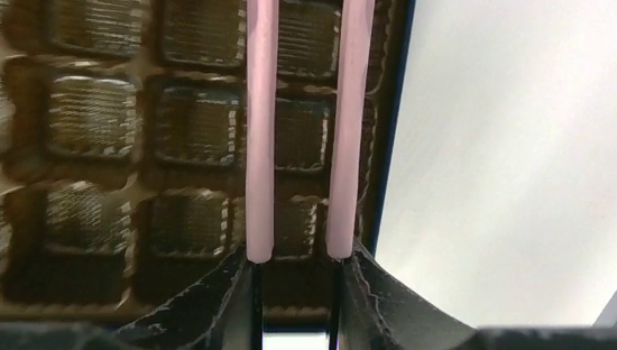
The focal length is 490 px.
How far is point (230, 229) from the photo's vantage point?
18.5 centimetres

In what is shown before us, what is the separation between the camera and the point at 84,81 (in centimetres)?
16.4

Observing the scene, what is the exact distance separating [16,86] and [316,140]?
4.11 inches

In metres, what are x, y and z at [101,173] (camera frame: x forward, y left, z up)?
(0.170, 0.073, 0.001)

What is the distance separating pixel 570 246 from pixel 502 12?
140mm

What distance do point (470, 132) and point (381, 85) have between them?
0.094 m

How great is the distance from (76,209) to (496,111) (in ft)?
0.666

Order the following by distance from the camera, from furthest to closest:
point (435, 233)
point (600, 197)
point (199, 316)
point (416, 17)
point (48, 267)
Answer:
point (600, 197) → point (435, 233) → point (416, 17) → point (48, 267) → point (199, 316)

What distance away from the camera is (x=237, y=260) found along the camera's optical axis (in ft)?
0.368

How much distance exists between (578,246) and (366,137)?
180 mm

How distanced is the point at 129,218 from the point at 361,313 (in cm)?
11.5

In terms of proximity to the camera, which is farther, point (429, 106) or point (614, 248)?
point (614, 248)

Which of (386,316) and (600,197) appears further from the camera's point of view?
(600,197)

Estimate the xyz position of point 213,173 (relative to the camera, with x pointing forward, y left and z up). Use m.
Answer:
(0.180, 0.035, 0.001)

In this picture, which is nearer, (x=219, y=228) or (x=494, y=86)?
(x=219, y=228)

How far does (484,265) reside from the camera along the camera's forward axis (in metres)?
0.269

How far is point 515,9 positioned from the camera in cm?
24.5

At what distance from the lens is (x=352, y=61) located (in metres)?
0.111

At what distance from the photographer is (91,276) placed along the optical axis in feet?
0.577

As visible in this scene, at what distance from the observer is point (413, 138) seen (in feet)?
0.800

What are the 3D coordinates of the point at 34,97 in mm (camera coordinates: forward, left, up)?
(161, 92, 26)

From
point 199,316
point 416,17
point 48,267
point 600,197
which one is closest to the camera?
point 199,316

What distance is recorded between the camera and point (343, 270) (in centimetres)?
10.8
